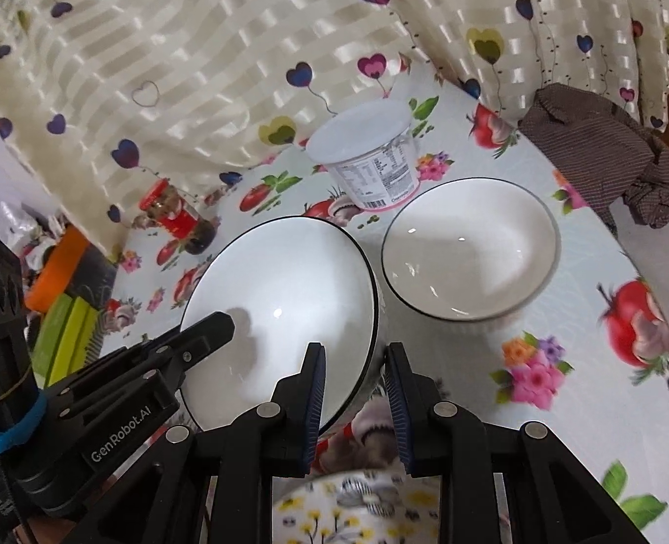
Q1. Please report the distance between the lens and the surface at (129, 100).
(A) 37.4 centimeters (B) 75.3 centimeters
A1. (A) 37.4 centimeters

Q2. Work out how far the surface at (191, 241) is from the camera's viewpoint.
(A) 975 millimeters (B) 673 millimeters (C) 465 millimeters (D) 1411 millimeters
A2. (C) 465 millimeters

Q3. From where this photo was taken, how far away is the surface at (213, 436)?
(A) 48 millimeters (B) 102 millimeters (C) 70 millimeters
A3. (C) 70 millimeters

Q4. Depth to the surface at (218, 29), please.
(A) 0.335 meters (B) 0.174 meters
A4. (A) 0.335 meters

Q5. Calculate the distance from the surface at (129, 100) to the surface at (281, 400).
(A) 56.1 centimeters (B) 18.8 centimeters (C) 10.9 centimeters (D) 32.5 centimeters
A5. (A) 56.1 centimeters

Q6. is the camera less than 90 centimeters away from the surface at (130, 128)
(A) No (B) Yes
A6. (B) Yes

